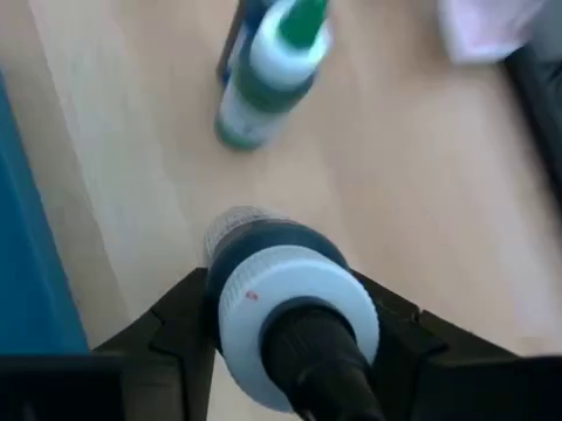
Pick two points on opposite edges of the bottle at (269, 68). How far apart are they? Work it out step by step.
Real span: about 3.2 cm
Endpoints: (240, 55), (309, 87)
Span in pixels = sqrt((309 - 240)^2 + (87 - 55)^2) = 76 px
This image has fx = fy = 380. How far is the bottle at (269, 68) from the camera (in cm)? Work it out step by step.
Depth = focal length * real span / span in pixels = 380 * 3.2 / 76 = 16.0 cm
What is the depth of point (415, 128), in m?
0.26
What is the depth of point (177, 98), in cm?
23.2
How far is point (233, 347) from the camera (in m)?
0.07
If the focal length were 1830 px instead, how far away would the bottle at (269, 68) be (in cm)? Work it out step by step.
Depth = focal length * real span / span in pixels = 1830 * 3.2 / 76 = 77.1 cm
